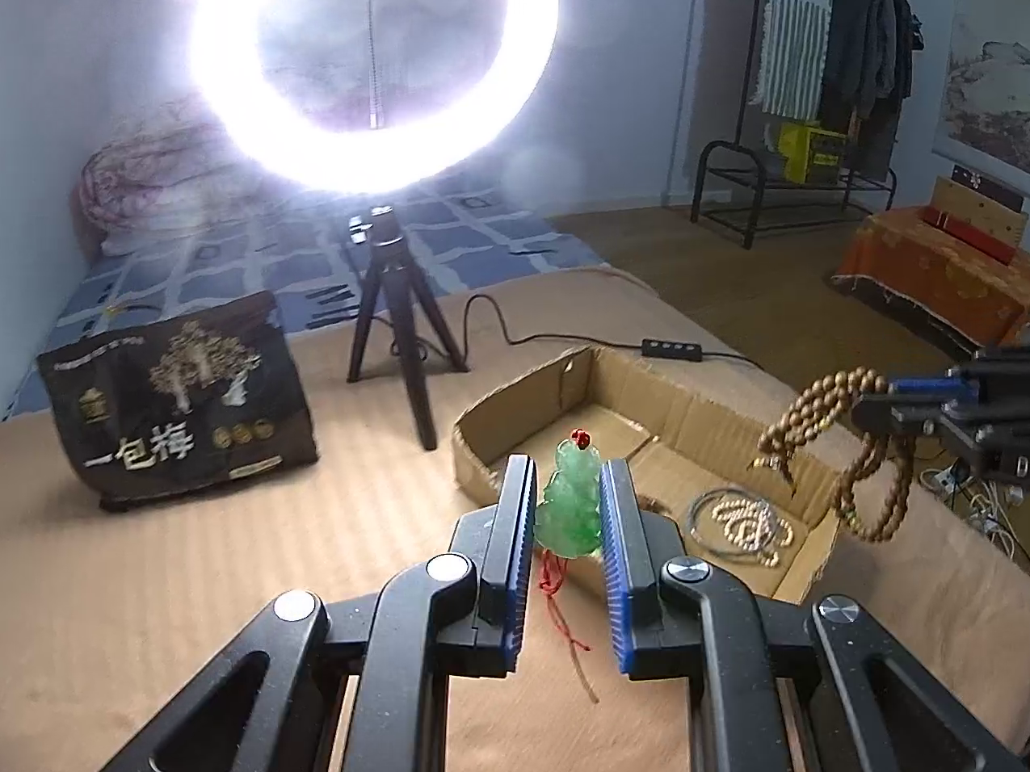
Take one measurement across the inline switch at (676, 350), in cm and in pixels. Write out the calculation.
Actual size ≈ 7.2 cm
Edge pixels: (640, 347), (702, 353)
Size in pixels = √((702 - 640)² + (353 - 347)²) = 62 px
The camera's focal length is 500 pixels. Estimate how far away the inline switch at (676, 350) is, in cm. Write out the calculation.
Depth = focal length · actual size / size in pixels = 500 · 7.2 / 62 = 58.1 cm
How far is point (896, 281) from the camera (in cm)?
139.7
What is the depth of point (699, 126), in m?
2.109
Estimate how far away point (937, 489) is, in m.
0.751
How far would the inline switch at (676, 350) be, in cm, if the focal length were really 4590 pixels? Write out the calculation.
Depth = focal length · actual size / size in pixels = 4590 · 7.2 / 62 = 533.0 cm
